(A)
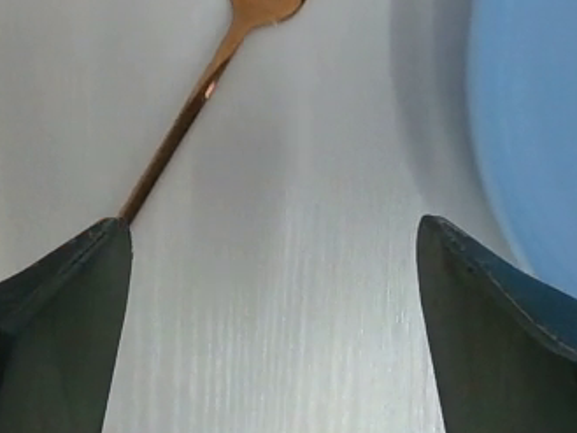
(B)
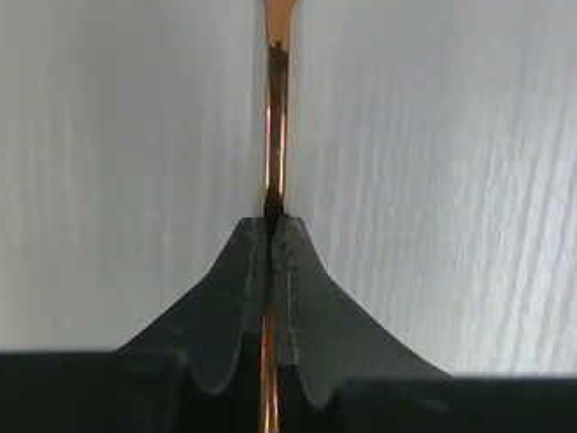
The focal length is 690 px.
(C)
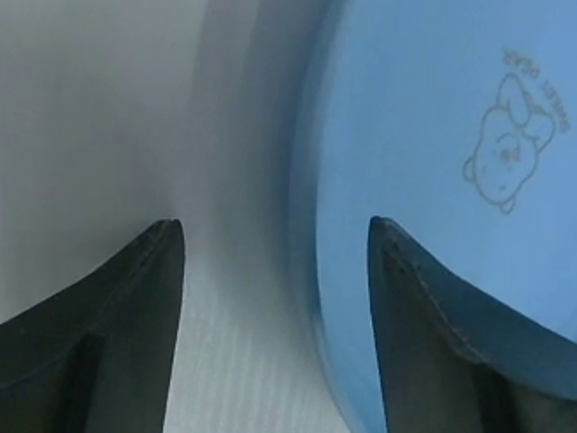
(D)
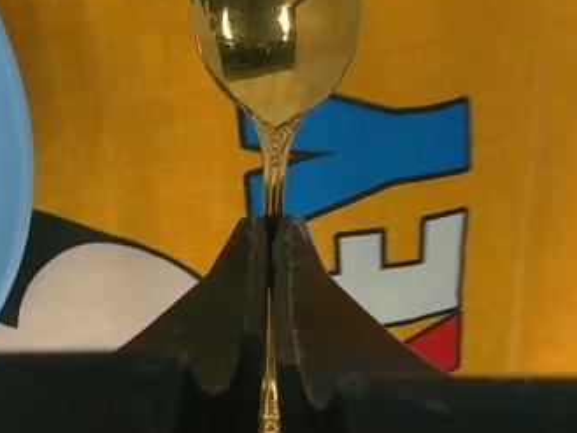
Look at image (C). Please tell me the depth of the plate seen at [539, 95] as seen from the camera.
20.9 cm
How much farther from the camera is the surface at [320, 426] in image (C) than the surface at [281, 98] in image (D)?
5.6 cm
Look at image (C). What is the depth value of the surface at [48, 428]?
6.8 cm
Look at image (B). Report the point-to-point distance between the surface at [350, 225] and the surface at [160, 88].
5.1 cm
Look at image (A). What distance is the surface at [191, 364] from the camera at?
20.2 cm
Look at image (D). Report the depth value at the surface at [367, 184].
22.2 cm
